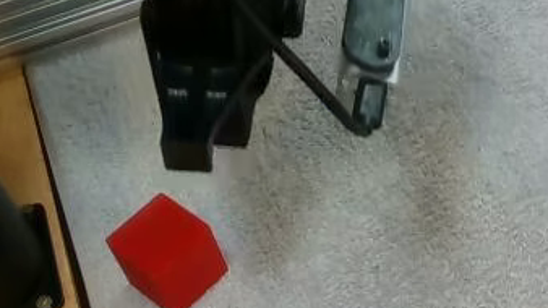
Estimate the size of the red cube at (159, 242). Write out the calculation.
Physical size ~ 5.4 cm
Endpoints: (133, 214), (204, 292)
Size in pixels = sqrt((204 - 133)**2 + (292 - 214)**2) = 105 px
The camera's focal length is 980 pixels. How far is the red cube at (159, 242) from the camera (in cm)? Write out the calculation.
Depth = focal length * physical size / size in pixels = 980 * 5.4 / 105 = 50.4 cm
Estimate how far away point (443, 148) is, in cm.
55.7
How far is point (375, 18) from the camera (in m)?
0.382
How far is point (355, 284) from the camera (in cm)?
50.7
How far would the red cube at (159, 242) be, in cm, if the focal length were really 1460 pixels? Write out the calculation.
Depth = focal length * physical size / size in pixels = 1460 * 5.4 / 105 = 75.1 cm
